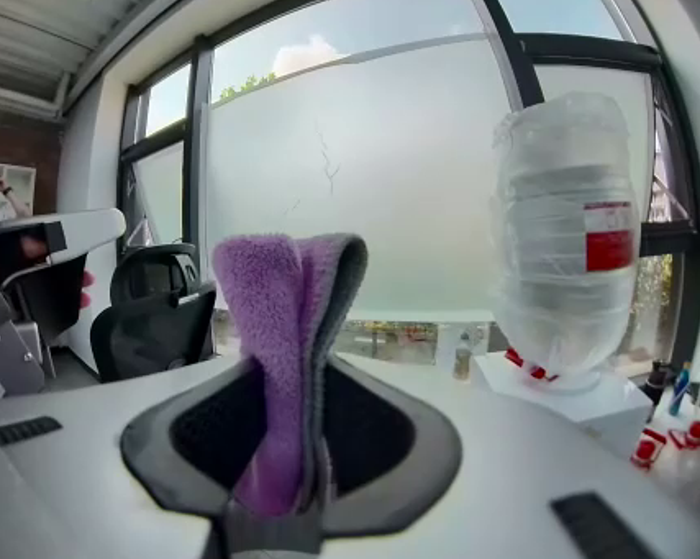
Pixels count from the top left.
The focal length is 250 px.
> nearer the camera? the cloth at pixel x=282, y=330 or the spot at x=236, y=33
Pretty sure it's the cloth at pixel x=282, y=330.
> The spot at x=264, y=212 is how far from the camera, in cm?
114.1 centimeters.
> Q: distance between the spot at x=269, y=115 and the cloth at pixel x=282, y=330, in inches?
Just about 51.9 inches.
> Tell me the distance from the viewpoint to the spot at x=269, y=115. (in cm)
Somewhere near 103.5 centimeters.
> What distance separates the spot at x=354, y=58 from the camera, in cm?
Close to 88.1 centimeters.
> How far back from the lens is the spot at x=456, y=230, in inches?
That's 37.3 inches.
